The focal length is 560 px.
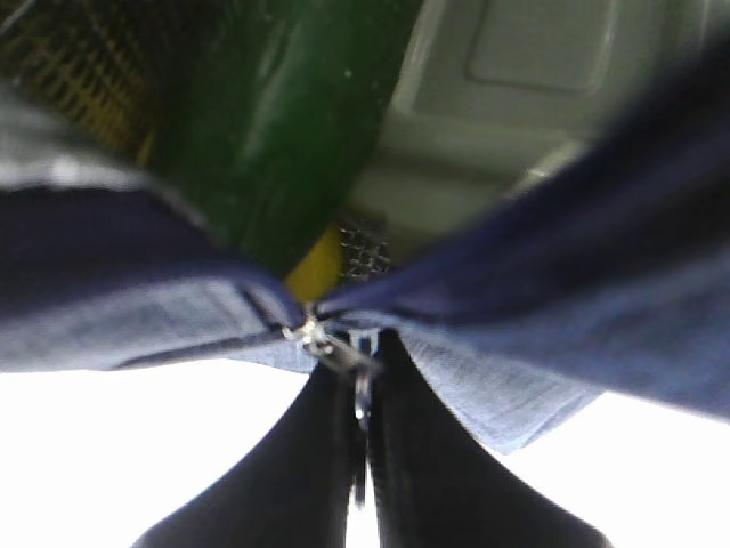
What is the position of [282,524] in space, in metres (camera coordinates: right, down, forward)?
(-0.009, 0.028, 0.058)

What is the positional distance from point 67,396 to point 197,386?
0.052 m

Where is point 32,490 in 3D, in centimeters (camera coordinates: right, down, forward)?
(-12.5, 8.8, 21.0)

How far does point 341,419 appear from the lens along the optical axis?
0.084 meters

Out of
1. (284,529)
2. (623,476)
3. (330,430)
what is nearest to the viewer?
(284,529)

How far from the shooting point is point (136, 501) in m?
0.207

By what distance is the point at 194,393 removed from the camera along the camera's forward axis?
0.214 m

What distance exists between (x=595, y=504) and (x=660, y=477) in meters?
0.023

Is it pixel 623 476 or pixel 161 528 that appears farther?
pixel 623 476

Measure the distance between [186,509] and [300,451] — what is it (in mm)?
17

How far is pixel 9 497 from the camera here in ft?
0.688

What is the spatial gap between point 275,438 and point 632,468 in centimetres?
15.7

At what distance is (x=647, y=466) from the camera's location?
188 millimetres

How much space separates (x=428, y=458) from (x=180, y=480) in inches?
6.48

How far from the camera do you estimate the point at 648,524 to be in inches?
7.24

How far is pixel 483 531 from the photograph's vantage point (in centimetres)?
5.7

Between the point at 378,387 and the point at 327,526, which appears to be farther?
the point at 378,387

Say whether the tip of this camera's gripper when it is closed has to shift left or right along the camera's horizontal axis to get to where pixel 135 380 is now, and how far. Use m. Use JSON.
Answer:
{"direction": "left", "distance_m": 0.089}

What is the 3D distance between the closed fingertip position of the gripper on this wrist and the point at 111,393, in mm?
141

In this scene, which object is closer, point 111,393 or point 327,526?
point 327,526

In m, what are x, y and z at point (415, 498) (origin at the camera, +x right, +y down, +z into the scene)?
(0.006, 0.028, 0.064)

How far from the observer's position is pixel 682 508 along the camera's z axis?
0.184 m

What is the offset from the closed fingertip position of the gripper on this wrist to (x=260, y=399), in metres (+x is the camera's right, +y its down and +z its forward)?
(-0.039, 0.029, 0.088)

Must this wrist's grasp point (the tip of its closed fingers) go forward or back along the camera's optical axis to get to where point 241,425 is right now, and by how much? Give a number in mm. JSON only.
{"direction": "forward", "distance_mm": 88}

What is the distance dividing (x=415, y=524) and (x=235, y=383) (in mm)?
165

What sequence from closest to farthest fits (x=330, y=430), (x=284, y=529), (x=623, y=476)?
1. (x=284, y=529)
2. (x=330, y=430)
3. (x=623, y=476)

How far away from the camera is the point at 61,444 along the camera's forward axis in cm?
21.5
